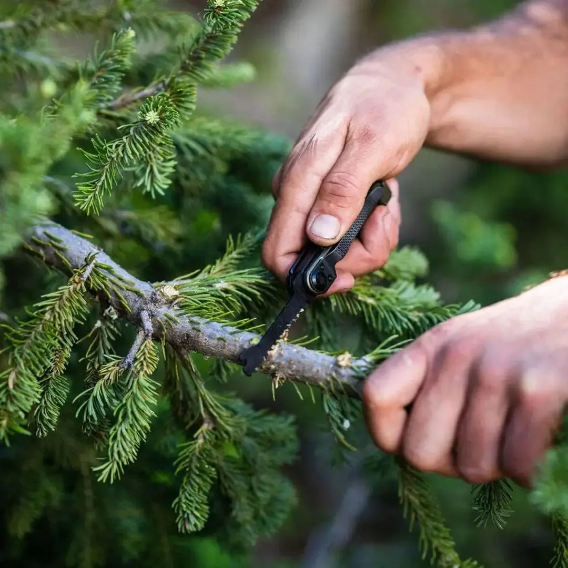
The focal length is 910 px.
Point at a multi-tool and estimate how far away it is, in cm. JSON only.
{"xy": [312, 278], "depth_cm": 42.9}
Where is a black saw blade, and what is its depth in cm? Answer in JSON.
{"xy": [273, 333], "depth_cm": 40.6}
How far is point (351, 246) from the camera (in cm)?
46.1
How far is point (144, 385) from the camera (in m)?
0.391
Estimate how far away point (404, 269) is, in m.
0.524
